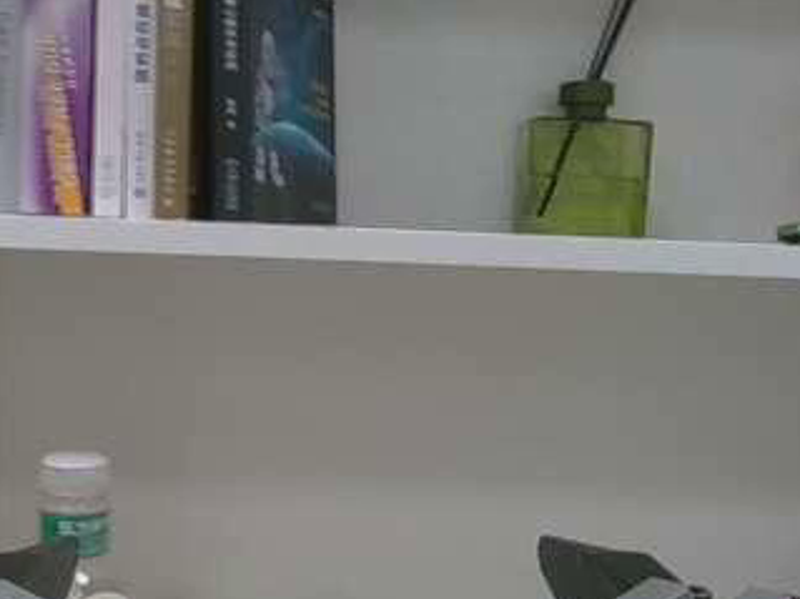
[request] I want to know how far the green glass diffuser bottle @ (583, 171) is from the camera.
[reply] about 73.3cm
